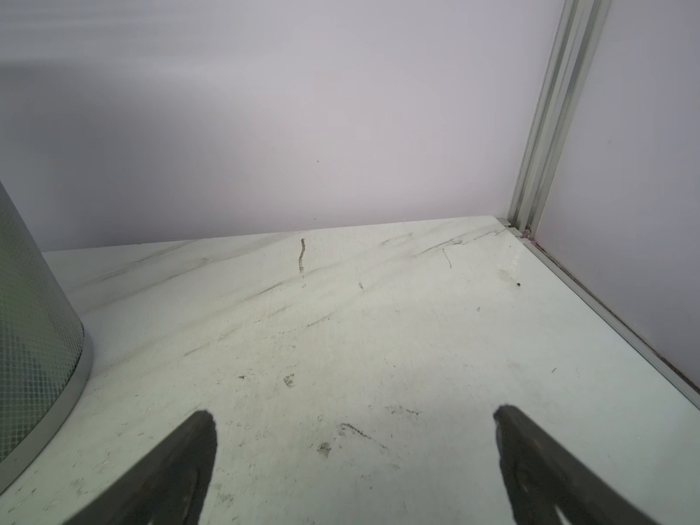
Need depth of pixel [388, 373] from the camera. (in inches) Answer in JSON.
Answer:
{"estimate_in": 9.1}
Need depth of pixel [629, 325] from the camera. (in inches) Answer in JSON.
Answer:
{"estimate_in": 12.5}
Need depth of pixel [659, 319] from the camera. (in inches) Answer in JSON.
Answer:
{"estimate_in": 11.3}
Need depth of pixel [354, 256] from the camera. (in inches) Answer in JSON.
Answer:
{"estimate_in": 14.1}
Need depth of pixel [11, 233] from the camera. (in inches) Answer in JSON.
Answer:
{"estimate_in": 7.3}
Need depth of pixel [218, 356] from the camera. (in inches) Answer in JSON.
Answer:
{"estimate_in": 9.8}
